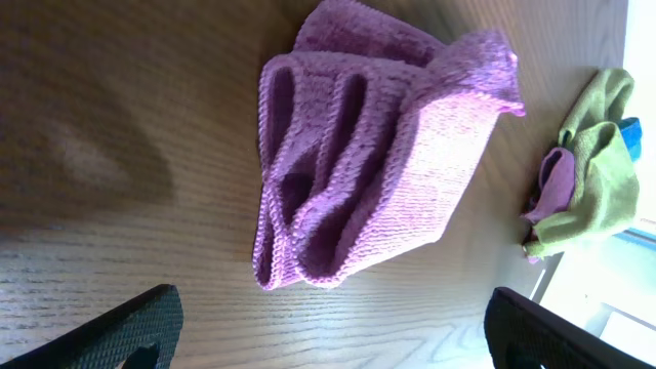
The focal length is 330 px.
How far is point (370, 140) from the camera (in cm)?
11.2
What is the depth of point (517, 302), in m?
0.08
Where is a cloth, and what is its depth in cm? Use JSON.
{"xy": [600, 214], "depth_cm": 44.2}
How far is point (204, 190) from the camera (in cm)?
12.7
